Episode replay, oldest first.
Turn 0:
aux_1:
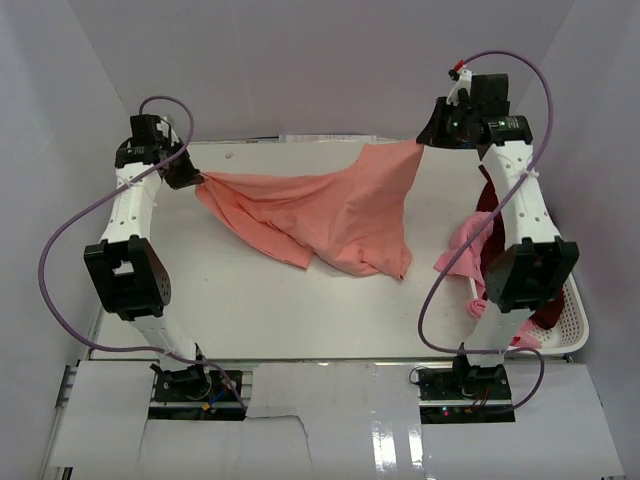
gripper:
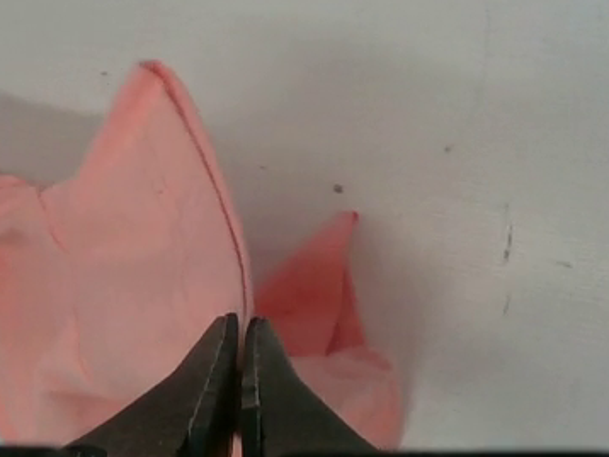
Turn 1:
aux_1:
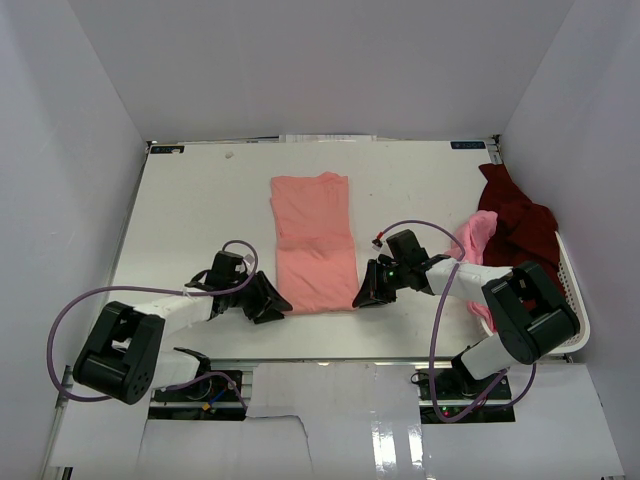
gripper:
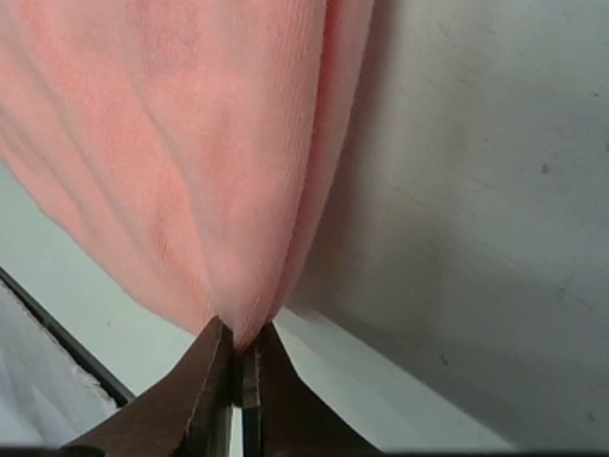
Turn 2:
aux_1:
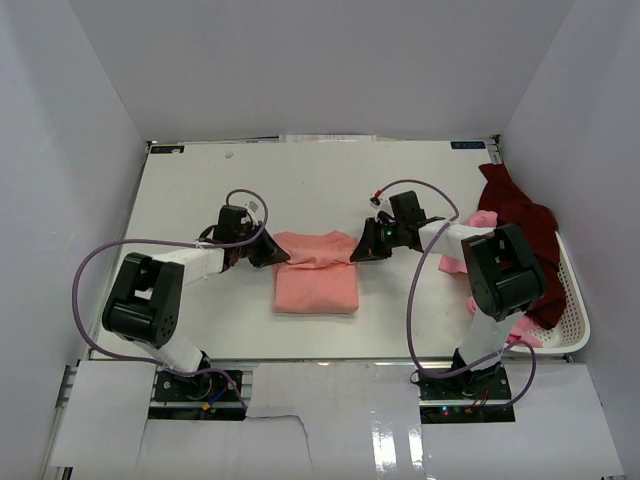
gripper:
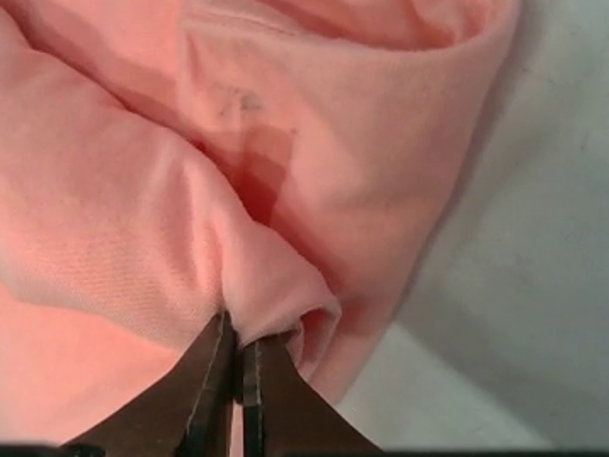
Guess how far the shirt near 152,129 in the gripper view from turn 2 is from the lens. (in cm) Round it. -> 16 cm
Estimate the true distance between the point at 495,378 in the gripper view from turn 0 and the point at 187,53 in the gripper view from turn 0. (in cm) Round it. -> 31 cm
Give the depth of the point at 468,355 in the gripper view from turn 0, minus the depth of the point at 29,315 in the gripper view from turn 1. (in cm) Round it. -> 9 cm
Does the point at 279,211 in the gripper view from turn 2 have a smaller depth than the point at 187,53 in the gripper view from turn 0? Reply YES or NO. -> YES
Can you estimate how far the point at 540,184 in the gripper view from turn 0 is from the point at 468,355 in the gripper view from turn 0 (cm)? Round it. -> 11 cm
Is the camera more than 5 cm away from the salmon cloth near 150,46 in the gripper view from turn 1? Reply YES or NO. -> YES
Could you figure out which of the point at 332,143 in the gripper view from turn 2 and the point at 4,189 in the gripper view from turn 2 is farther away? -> the point at 4,189 in the gripper view from turn 2
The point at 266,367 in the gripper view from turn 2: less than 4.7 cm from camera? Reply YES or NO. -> NO
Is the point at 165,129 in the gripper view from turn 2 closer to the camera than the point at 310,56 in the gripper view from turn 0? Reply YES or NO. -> YES
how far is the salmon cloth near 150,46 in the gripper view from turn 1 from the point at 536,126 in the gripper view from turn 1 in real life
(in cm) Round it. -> 7 cm
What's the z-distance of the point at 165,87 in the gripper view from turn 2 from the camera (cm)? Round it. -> 17 cm
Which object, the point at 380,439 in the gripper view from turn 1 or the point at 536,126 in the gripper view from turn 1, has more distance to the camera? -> the point at 380,439 in the gripper view from turn 1
